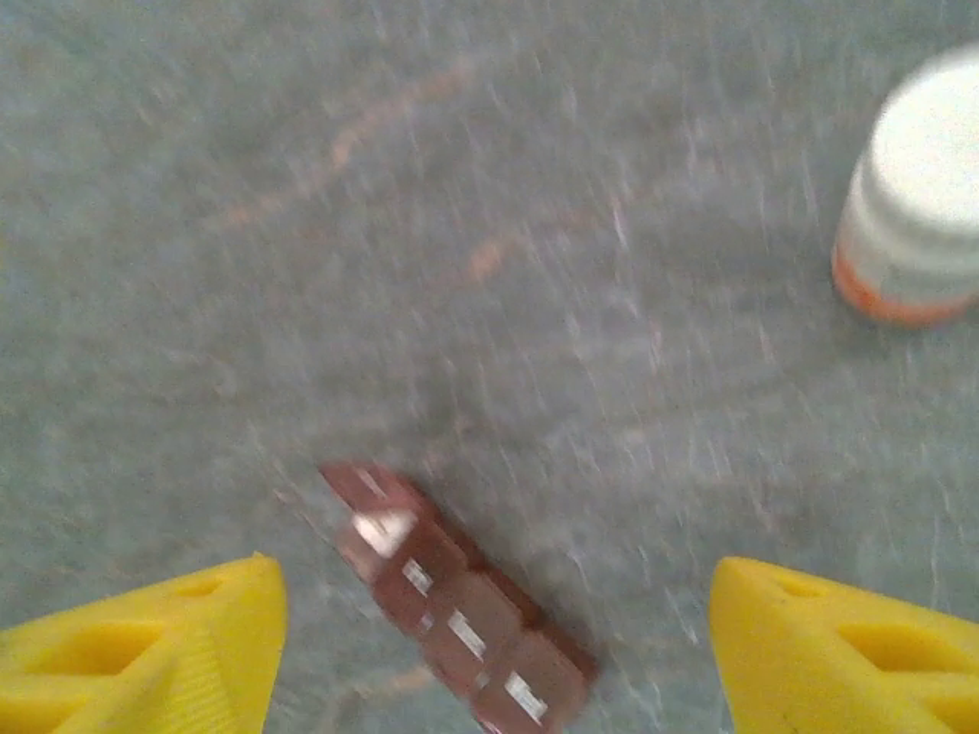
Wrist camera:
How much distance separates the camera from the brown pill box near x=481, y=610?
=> 214 mm
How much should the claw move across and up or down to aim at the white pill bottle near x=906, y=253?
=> Right: 99 mm, up: 33 mm
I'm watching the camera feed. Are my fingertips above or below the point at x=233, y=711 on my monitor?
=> Above
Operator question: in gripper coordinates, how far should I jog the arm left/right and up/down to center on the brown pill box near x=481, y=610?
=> Left: 6 mm, down: 102 mm
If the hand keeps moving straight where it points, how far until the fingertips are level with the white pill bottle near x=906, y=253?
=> 72 mm
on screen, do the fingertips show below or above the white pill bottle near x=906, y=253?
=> Below
